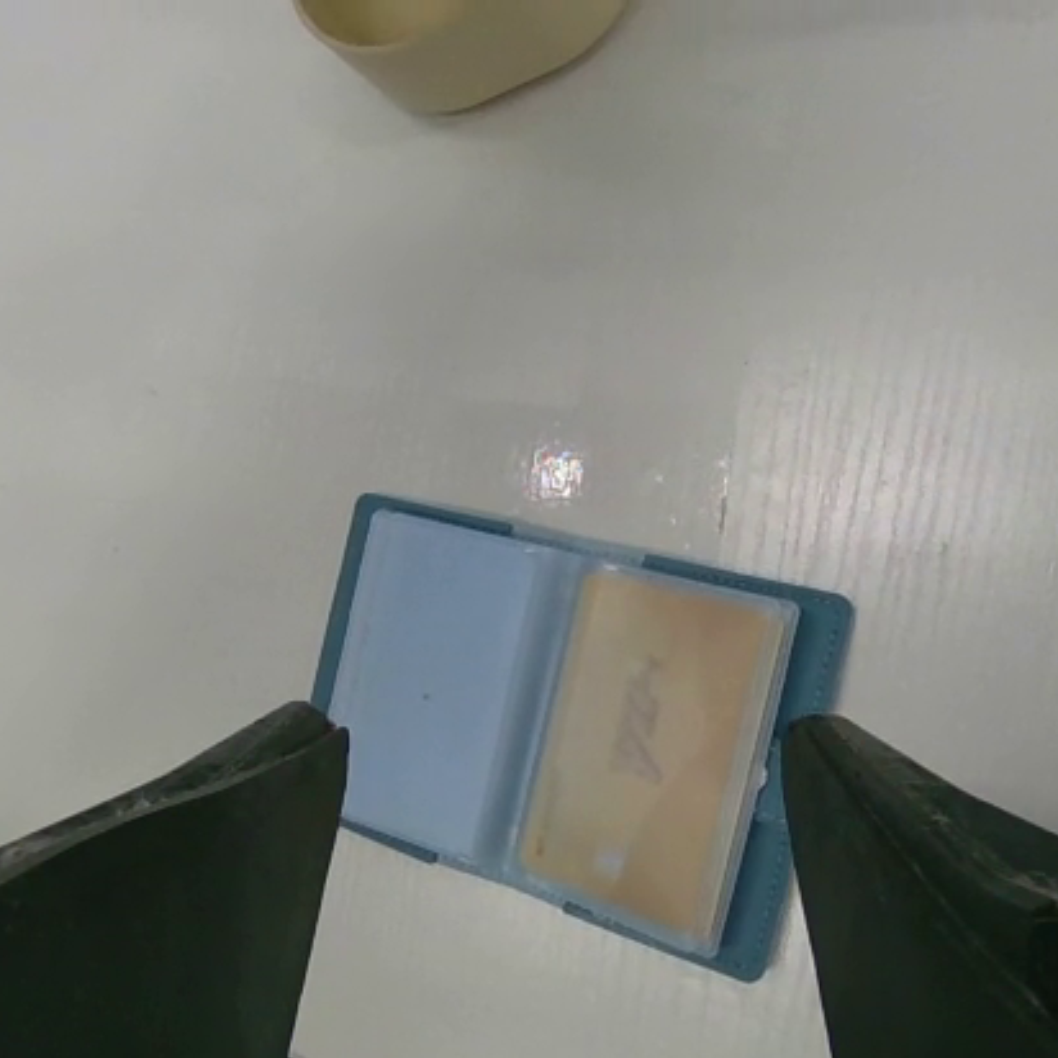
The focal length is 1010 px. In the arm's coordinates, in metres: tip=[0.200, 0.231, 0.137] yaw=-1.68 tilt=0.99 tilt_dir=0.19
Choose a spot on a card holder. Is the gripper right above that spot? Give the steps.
Card holder: at (563, 707)
Where the gripper would land: (756, 708)
Gap right in the picture ≈ -0.056 m
Gap up in the picture ≈ -0.001 m
Picture right, in the arm's axes = (cos(yaw), sin(yaw)) = (cos(-1.68), sin(-1.68)) = (-0.109, -0.994)
Picture up, in the arm's axes = (-sin(yaw), cos(yaw)) = (0.994, -0.109)
Move = gap right · picture right + gap up · picture up = -0.056 · (-0.109, -0.994) + (-0.001) · (0.994, -0.109) = (0.005, 0.056) m
Goal = tip + move = (0.200, 0.231) + (0.005, 0.056) = (0.205, 0.287) m
Distance to move = √(0.005² + 0.056²) = 0.056 m
Lined up (within 0.02 m)? 0.056 ≥ 0.02, so no
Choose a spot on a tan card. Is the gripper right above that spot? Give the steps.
Tan card: at (661, 707)
Where the gripper would land: (756, 708)
Gap right in the picture ≈ -0.026 m
Gap up in the picture ≈ 0.000 m
Picture right, in the arm's axes = (cos(yaw), sin(yaw)) = (cos(-1.68), sin(-1.68)) = (-0.109, -0.994)
Picture up, in the arm's axes = (-sin(yaw), cos(yaw)) = (0.994, -0.109)
Move = gap right · picture right + gap up · picture up = -0.026 · (-0.109, -0.994) + 0.000 · (0.994, -0.109) = (0.003, 0.026) m
Goal = tip + move = (0.200, 0.231) + (0.003, 0.026) = (0.203, 0.257) m
Distance to move = √(0.003² + 0.026²) = 0.026 m
Lined up (within 0.02 m)? 0.026 ≥ 0.02, so no
